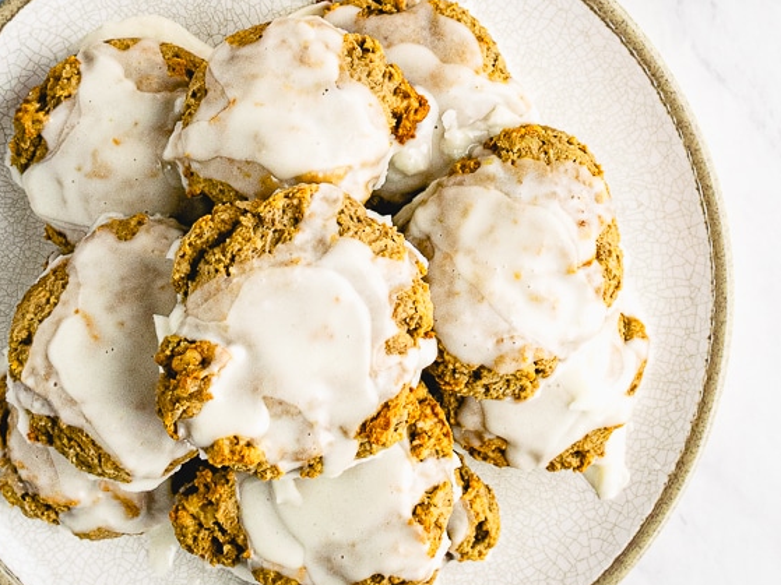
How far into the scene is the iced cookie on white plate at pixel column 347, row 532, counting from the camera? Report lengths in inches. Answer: I'd estimate 18.1 in.
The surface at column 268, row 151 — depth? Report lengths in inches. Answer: Its depth is about 17.4 in.
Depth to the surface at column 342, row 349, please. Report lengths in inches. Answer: Close to 16.9 in.
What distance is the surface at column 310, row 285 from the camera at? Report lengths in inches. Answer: About 16.9 in from the camera.
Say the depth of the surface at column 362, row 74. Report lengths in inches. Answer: I'd say 17.7 in.
